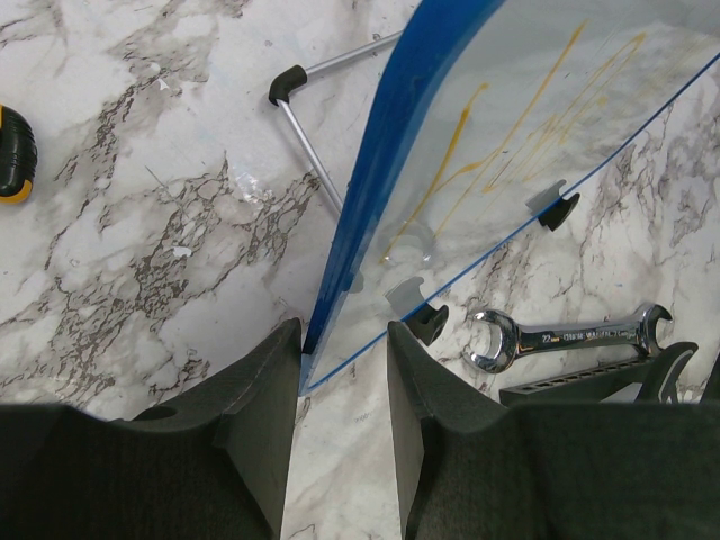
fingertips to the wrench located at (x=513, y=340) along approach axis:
7.4 cm.
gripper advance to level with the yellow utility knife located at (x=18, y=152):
7.3 cm.
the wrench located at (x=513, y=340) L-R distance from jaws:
10.7 cm to the right.
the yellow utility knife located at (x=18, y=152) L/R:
Left.
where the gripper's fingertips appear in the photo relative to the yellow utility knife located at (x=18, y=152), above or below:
Below.
